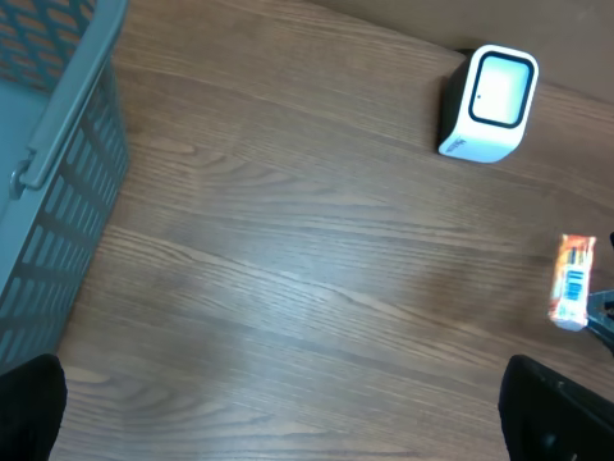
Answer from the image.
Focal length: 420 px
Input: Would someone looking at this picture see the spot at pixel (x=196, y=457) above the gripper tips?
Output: No.
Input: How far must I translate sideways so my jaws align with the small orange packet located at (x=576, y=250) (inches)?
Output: 10 inches to the right.
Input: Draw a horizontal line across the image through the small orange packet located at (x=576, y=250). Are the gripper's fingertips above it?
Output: No.
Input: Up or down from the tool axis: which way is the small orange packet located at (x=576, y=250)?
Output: The gripper should go down.
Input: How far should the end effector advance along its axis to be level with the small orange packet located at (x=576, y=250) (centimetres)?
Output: Something like 23 centimetres.
